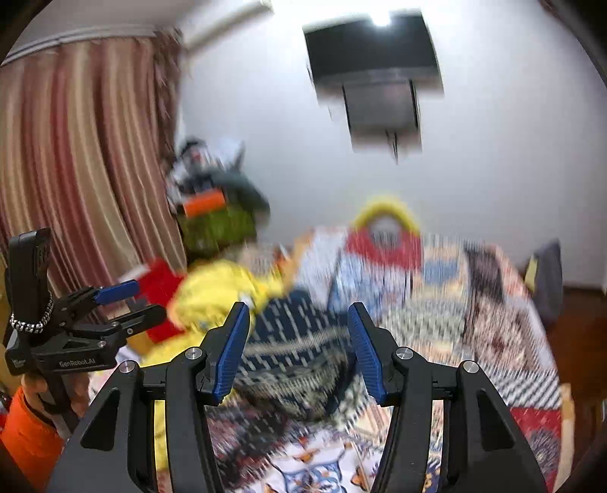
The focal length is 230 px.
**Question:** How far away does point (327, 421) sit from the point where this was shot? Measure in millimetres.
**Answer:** 275 mm

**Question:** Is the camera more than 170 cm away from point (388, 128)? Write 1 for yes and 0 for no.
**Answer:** 0

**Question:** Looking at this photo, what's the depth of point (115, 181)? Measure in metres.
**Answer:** 1.291 m

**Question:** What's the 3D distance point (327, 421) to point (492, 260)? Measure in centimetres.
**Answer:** 60.0 cm

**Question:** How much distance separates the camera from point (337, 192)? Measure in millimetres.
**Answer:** 1406 mm

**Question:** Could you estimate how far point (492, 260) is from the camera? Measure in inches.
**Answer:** 19.4 in

